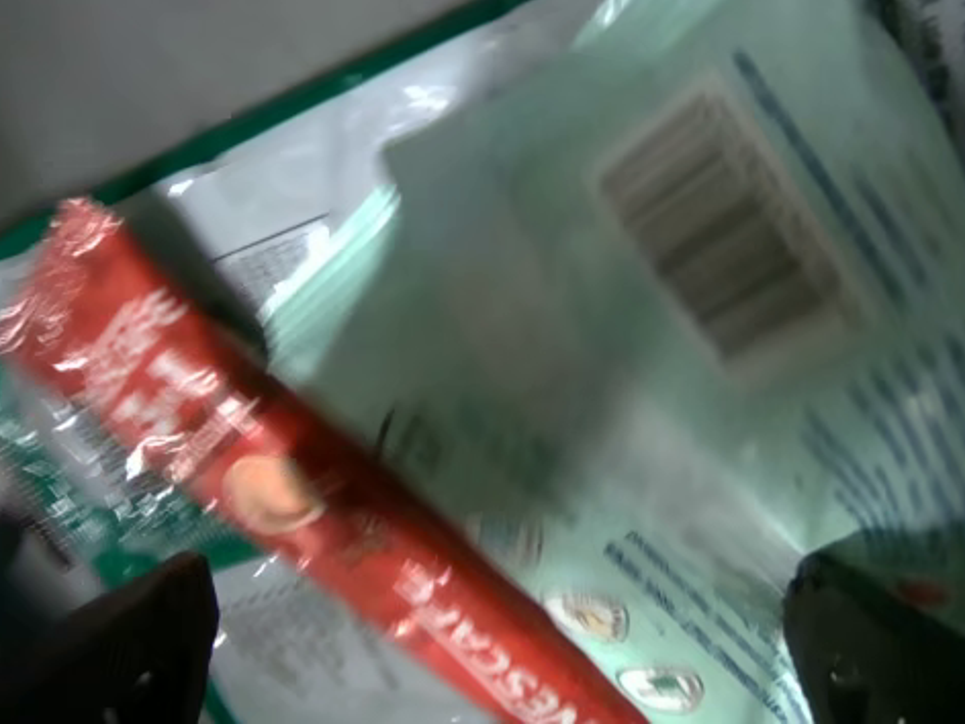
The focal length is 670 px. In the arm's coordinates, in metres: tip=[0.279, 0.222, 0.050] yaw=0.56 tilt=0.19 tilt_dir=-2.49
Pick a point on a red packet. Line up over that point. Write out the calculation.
Red packet: at (135, 332)
Where the gripper would land: (499, 554)
Gap right in the image ≈ -0.061 m
Gap up in the image ≈ 0.027 m
Image right, in the arm's axes = (cos(yaw), sin(yaw)) = (cos(0.56), sin(0.56)) = (0.847, 0.531)
Image up, in the arm's axes = (-sin(yaw), cos(yaw)) = (-0.531, 0.847)
Move = gap right × image right + gap up × image up = -0.061 × (0.847, 0.531) + 0.027 × (-0.531, 0.847) = (-0.066, -0.010) m
Target = tip + move = (0.279, 0.222) + (-0.066, -0.010) = (0.213, 0.212) m
Distance to move = √((-0.066)² + (-0.010)²) = 0.067 m
Lined up to begin with (within 0.02 m)? 0.067 ≥ 0.02, so no
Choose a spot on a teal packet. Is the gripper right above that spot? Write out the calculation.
Teal packet: at (804, 383)
Where the gripper would land: (499, 554)
Gap right in the image ≈ 0.038 m
Gap up in the image ≈ 0.033 m
Image right, in the arm's axes = (cos(yaw), sin(yaw)) = (cos(0.56), sin(0.56)) = (0.847, 0.531)
Image up, in the arm's axes = (-sin(yaw), cos(yaw)) = (-0.531, 0.847)
Move = gap right × image right + gap up × image up = 0.038 × (0.847, 0.531) + 0.033 × (-0.531, 0.847) = (0.015, 0.048) m
Target = tip + move = (0.279, 0.222) + (0.015, 0.048) = (0.294, 0.270) m
Distance to move = √(0.015² + 0.048²) = 0.050 m
Lined up (within 0.02 m)? 0.050 ≥ 0.02, so no
